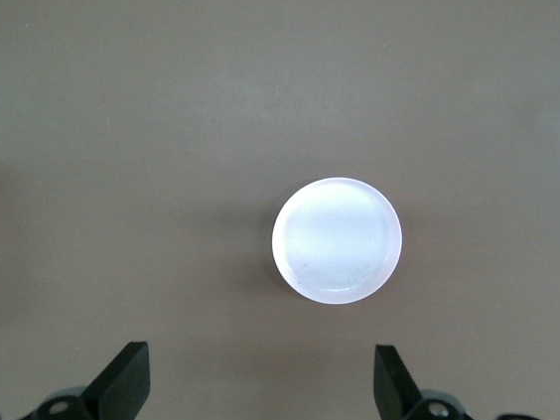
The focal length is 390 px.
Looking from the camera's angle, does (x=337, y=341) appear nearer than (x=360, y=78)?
No

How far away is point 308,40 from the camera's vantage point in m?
0.527

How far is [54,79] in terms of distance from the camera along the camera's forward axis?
1.780 ft

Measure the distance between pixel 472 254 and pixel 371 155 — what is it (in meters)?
0.214

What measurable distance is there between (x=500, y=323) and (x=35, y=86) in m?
0.768

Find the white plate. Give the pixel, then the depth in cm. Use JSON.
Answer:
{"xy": [337, 240], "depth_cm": 56.5}

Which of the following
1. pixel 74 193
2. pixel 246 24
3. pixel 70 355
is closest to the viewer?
pixel 246 24

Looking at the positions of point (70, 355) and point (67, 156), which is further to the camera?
point (70, 355)

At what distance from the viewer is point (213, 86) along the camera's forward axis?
0.539 m

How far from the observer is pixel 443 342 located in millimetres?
585

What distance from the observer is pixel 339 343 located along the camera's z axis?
0.589 meters

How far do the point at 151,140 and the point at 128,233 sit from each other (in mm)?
142

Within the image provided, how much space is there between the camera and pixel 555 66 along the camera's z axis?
52.3 cm

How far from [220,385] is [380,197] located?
383mm

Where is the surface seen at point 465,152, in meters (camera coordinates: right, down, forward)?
(0.266, -0.083, 0.543)

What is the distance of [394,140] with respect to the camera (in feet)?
1.783

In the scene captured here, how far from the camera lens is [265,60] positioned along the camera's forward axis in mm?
532

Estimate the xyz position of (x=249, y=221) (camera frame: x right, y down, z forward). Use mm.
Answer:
(-44, 18, 565)
